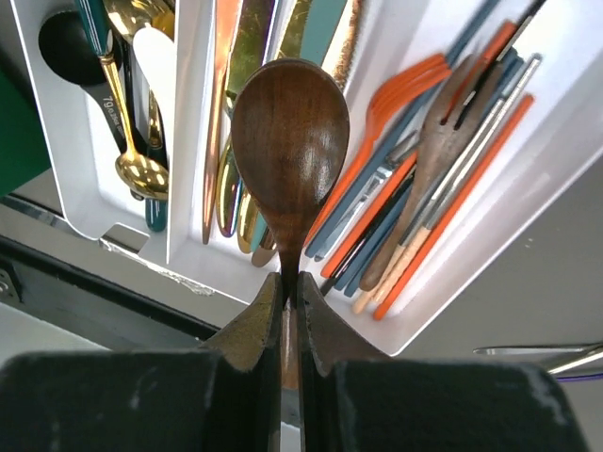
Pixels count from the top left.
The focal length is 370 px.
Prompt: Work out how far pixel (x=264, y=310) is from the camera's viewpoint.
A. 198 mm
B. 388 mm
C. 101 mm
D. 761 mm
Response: C. 101 mm

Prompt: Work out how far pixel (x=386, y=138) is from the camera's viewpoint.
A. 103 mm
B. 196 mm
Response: B. 196 mm

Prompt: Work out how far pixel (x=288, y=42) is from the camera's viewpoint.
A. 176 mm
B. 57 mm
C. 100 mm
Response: A. 176 mm

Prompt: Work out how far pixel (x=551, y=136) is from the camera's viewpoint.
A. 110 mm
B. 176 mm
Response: B. 176 mm

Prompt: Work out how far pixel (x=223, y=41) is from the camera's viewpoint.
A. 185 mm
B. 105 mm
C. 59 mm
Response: A. 185 mm

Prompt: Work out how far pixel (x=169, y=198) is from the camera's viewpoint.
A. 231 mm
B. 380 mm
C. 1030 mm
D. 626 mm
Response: A. 231 mm

